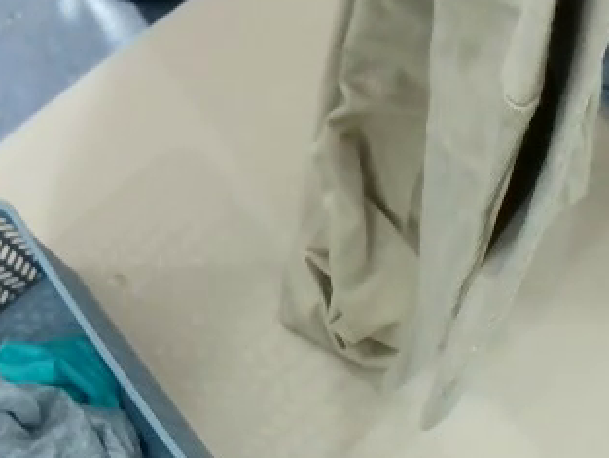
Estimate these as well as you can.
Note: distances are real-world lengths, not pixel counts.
Between the point at column 283, row 252 and the point at column 549, row 242, the distance is 21 centimetres.
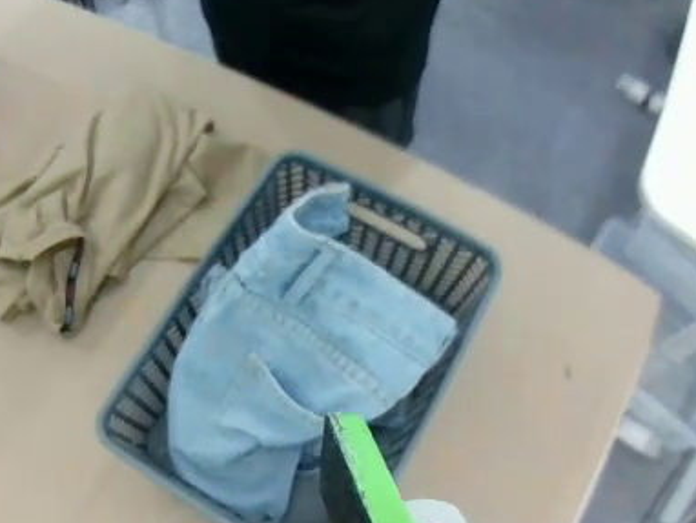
Between the point at column 591, row 332 and the point at column 146, row 263, the distance is 46 centimetres.
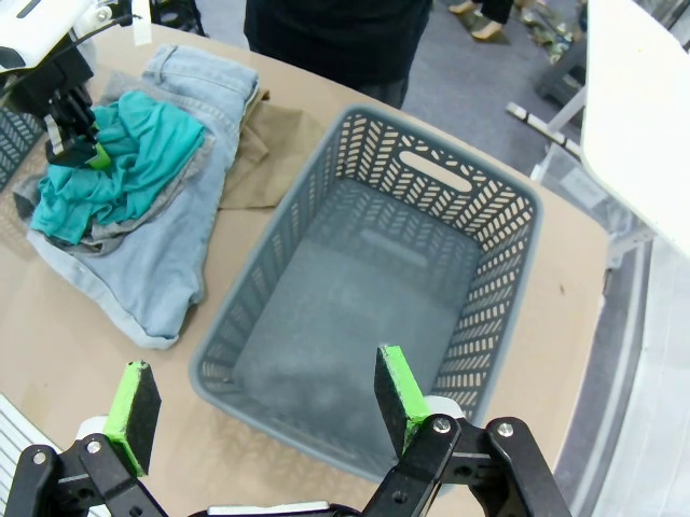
Between the denim shorts @ column 178, row 270 and the brown table @ column 65, row 357, the distance is 19 centimetres.
